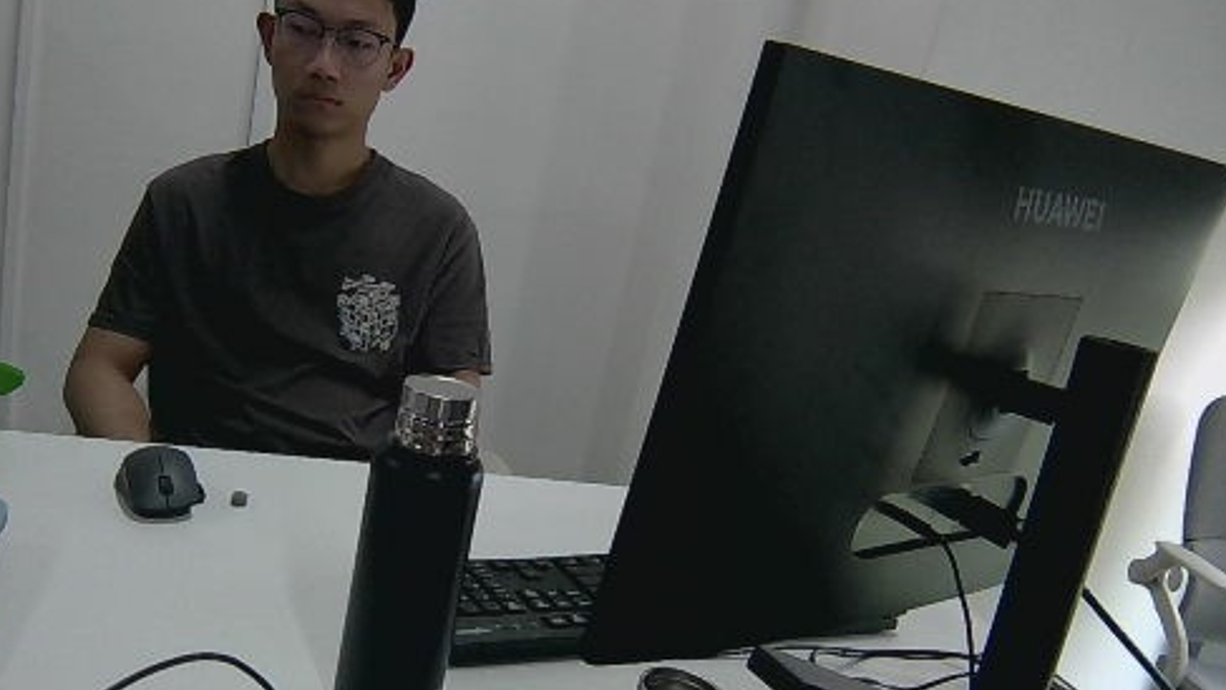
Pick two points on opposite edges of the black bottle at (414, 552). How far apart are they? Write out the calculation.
Actual span ~ 6.5 cm
Endpoints: (357, 543), (461, 561)
Apparent span = sqrt((461 - 357)**2 + (561 - 543)**2) = 106 px
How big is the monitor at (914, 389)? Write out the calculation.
Actual span ~ 31.7 cm
Endpoints: (841, 632), (1002, 104)
Apparent span = sqrt((1002 - 841)**2 + (632 - 104)**2) = 552 px
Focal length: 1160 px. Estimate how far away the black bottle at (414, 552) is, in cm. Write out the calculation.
Distance = focal length * actual span / apparent span = 1160 * 6.5 / 106 = 71.1 cm
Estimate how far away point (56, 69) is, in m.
2.13
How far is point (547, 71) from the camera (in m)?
2.34
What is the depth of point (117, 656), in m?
0.78
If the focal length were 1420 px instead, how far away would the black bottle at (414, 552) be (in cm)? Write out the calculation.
Distance = focal length * actual span / apparent span = 1420 * 6.5 / 106 = 87.1 cm
